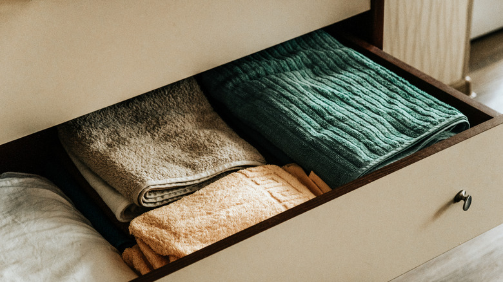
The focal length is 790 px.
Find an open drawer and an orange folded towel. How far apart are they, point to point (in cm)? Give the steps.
Open drawer: pixel (373, 209), depth: about 104.3 cm
Orange folded towel: pixel (218, 211), depth: about 105.3 cm
Gap across the image: about 20.6 cm
Depth gap = 105.3 - 104.3 = 1.0 cm
Straight-line distance = sqrt(gap across the image^2 + depth gap^2) = sqrt(20.6^2 + 1.0^2) = 20.6 cm
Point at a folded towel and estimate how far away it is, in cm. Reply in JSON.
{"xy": [330, 106], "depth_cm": 118.3}
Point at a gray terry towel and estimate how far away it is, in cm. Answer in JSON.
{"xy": [158, 145], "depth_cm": 117.8}
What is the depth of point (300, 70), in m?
1.286
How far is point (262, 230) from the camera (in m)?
0.976
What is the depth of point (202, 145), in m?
1.174
